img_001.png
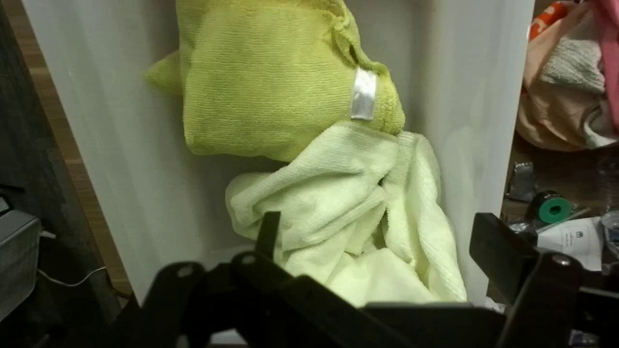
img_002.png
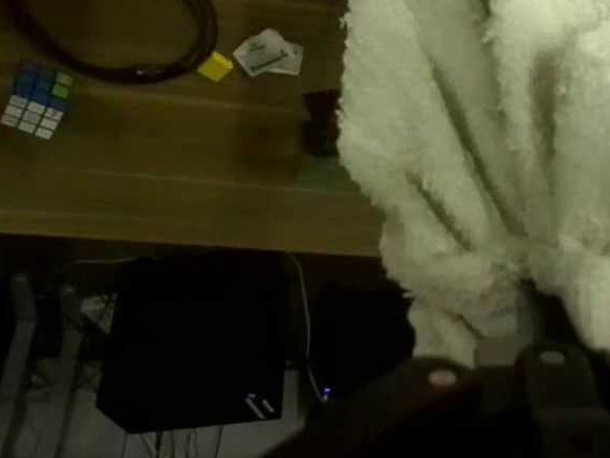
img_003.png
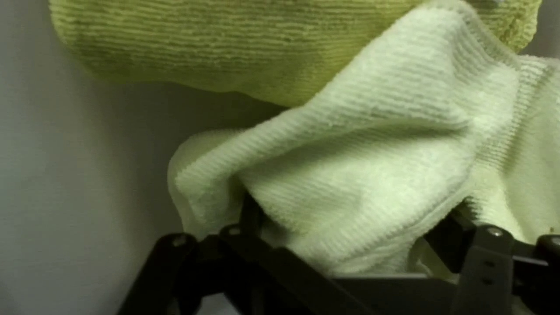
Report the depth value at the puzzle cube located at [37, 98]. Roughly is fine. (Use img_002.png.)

952 millimetres

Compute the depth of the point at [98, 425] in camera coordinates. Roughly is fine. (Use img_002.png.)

3008 millimetres

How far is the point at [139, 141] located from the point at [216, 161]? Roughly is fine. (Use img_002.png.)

102 millimetres

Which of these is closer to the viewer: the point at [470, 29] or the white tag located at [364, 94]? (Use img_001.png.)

The point at [470, 29]

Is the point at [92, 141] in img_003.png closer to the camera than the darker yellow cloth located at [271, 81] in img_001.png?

Yes

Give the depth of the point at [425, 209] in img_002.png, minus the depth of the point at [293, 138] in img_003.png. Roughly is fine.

61 millimetres

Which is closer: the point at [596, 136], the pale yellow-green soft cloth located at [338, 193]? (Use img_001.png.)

The pale yellow-green soft cloth located at [338, 193]

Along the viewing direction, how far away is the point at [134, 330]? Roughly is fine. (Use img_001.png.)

84 millimetres

